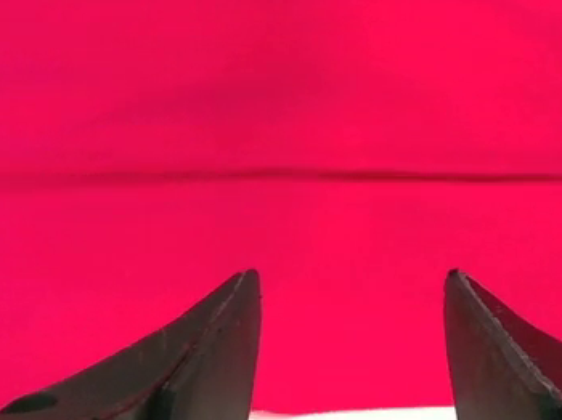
[request] the camera and pixel (x=63, y=196) more than 300 millimeters apart? Return JSON.
[reply] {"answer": false}
[request] What's the distance from my viewpoint to pixel (x=503, y=262) (mm)? Return JSON.
[reply] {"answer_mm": 257}
[request] ok so pixel (x=154, y=404) and pixel (x=402, y=372), which one is further away from the camera in this shot
Return JSON.
[reply] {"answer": "pixel (x=402, y=372)"}
[request] how far away is pixel (x=317, y=173) from the camera in this shot
(Unit: mm) Return JSON.
[reply] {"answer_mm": 248}
[request] Compute the depth of pixel (x=450, y=121) in camera coordinates. (Unit: mm) Return JSON.
[reply] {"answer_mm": 236}
